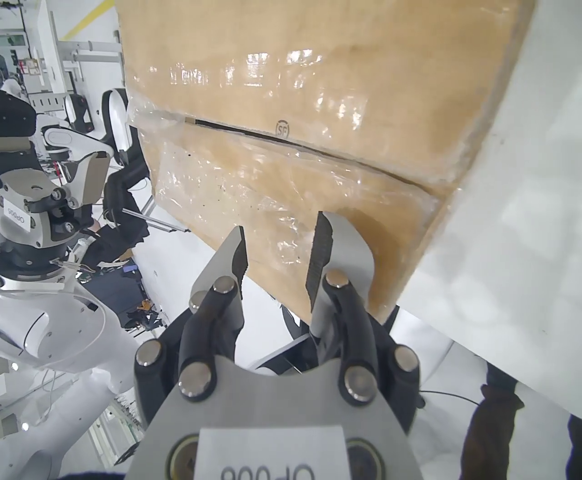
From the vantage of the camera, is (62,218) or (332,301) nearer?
(332,301)

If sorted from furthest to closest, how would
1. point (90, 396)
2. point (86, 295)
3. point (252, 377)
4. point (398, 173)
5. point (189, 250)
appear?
point (189, 250) > point (90, 396) > point (86, 295) > point (398, 173) > point (252, 377)

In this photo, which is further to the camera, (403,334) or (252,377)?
(403,334)

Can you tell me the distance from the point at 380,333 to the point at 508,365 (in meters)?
0.275

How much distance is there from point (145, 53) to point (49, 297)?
0.272 m

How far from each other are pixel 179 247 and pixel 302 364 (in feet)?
7.571

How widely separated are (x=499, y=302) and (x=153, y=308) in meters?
5.850

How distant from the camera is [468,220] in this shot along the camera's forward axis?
0.644ft

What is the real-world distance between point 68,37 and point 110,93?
2731 millimetres

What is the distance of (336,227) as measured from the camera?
10.0 cm

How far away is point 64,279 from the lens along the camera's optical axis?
0.230m

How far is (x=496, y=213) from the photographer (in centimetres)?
18.0

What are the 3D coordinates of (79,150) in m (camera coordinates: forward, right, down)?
(1.630, -1.613, -0.638)

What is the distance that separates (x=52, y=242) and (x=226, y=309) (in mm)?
229

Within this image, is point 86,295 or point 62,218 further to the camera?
point 86,295

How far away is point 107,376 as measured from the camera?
0.401 metres

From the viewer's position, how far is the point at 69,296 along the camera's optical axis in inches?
9.72

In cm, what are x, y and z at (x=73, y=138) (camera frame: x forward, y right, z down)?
(156.9, -161.6, -71.2)

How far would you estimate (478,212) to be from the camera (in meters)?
0.189

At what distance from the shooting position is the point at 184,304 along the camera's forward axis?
3319 millimetres

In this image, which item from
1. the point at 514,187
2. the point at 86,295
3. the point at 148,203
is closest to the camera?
the point at 514,187

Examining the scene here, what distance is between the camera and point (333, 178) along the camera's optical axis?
114mm

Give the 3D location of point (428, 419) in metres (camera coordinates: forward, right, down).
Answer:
(1.022, 0.741, 0.967)
